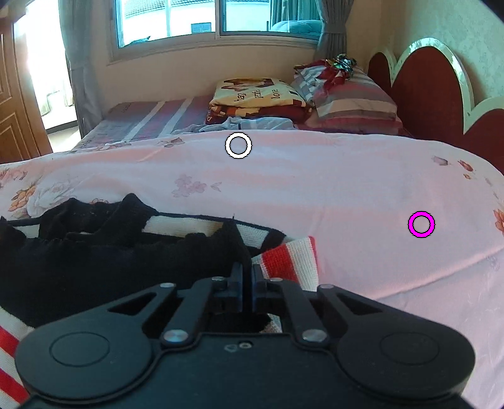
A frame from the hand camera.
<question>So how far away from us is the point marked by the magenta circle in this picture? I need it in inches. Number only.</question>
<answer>8.0</answer>
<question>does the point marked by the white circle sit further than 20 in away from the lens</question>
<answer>No</answer>
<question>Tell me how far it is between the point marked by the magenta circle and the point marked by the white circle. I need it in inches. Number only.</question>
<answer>10.0</answer>
